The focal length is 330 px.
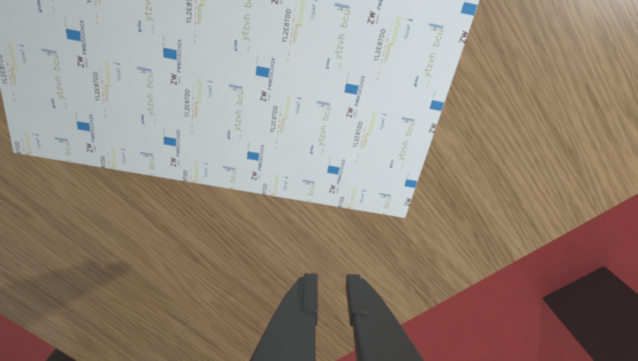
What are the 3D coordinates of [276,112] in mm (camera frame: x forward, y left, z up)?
(229, 29, 47)

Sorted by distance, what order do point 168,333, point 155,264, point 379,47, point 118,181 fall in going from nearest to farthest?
point 379,47 < point 118,181 < point 155,264 < point 168,333

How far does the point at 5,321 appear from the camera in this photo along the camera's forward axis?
1385mm

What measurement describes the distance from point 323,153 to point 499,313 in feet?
4.78

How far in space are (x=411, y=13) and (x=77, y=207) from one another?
11.10 inches

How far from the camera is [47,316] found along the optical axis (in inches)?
12.15

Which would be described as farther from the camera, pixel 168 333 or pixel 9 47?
pixel 168 333

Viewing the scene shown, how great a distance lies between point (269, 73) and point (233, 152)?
0.206 feet

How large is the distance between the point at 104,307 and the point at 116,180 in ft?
0.45

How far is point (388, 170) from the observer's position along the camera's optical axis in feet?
0.81

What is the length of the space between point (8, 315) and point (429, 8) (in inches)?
17.27

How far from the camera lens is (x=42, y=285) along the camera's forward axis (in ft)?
0.96

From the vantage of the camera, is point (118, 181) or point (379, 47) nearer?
point (379, 47)

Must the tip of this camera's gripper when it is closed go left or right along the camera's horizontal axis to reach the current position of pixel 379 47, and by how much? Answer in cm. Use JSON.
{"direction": "right", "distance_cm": 3.3}

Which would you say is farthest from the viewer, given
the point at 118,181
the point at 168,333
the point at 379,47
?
the point at 168,333

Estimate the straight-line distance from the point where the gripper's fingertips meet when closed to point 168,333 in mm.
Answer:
246

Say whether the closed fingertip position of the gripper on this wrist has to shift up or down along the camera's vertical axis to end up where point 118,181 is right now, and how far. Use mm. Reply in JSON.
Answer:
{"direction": "up", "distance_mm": 45}

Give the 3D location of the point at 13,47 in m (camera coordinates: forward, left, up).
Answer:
(0.212, 0.196, 0.085)

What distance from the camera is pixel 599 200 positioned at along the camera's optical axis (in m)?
0.26

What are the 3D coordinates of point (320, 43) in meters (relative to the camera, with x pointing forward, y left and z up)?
(0.211, -0.001, 0.087)

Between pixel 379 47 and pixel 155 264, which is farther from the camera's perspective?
pixel 155 264

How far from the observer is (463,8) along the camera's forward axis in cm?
20.3

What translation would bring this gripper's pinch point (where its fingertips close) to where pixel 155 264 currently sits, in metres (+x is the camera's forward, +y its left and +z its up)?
(0.133, 0.146, -0.026)

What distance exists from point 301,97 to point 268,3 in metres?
0.06

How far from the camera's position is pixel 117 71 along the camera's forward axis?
0.22m

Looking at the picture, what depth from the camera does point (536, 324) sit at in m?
1.39

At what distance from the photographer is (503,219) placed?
265 mm
